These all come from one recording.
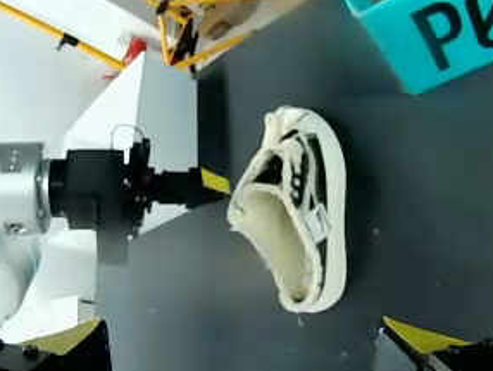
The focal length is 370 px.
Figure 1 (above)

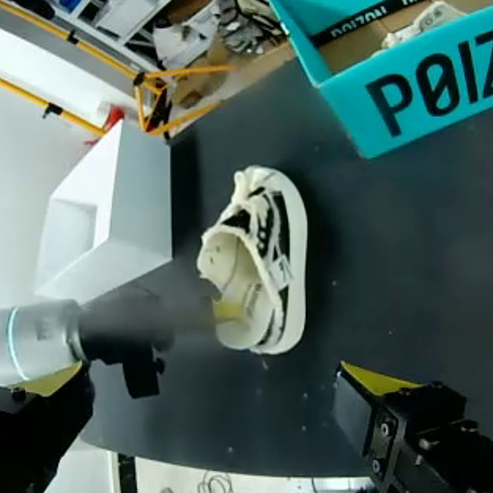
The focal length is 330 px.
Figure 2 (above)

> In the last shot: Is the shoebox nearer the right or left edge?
right
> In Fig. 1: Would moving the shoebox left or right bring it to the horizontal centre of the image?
left
